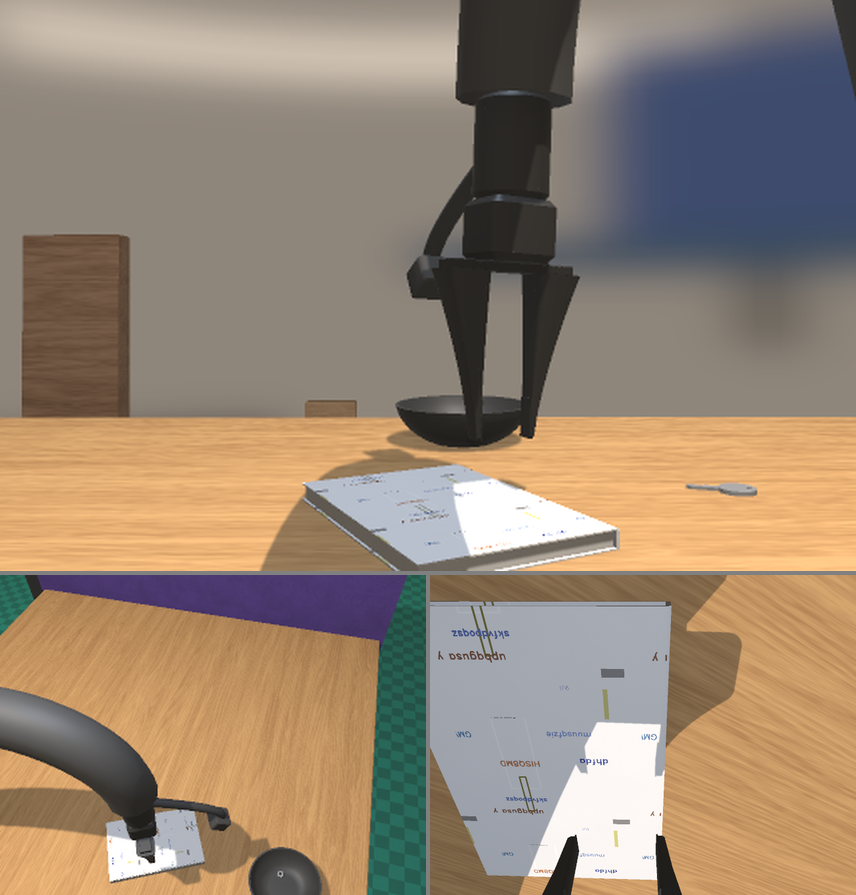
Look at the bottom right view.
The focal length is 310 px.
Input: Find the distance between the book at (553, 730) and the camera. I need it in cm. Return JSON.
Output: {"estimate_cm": 14.9}
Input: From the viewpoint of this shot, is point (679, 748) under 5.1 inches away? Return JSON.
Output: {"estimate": false}
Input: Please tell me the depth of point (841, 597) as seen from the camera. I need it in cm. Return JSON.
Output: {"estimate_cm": 12.4}
